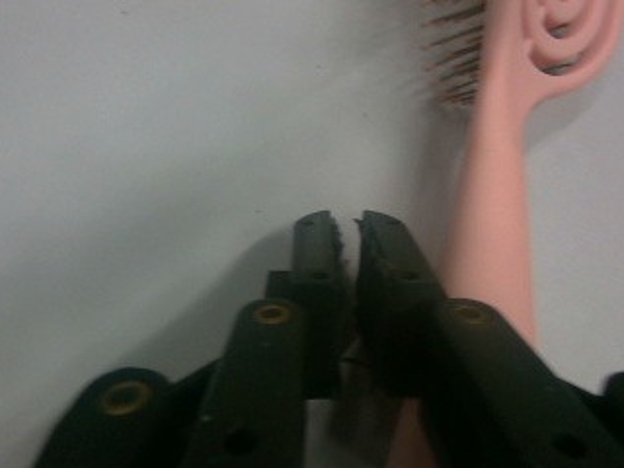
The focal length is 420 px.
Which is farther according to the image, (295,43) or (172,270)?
(295,43)

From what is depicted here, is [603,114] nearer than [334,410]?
No

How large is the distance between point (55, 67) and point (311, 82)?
0.08m

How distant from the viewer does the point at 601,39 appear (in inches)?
4.44

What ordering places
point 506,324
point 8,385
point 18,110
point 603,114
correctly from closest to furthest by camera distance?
point 506,324 → point 8,385 → point 18,110 → point 603,114

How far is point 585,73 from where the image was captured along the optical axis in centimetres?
11.2

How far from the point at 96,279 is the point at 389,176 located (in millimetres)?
84

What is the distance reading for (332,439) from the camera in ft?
0.32

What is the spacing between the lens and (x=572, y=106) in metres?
0.14

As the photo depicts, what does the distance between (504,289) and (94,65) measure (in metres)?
0.13

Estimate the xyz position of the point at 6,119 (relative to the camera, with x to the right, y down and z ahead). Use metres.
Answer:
(-0.086, -0.032, 0.117)

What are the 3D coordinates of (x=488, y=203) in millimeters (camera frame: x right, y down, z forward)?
(37, -6, 90)

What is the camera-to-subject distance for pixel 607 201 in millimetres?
130

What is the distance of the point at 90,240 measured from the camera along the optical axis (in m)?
0.11

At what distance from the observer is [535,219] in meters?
0.12

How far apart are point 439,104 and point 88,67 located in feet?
0.36

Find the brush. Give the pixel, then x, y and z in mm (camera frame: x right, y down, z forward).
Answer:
[496,211], at (39, -5, 90)

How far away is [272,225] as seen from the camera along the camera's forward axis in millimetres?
115
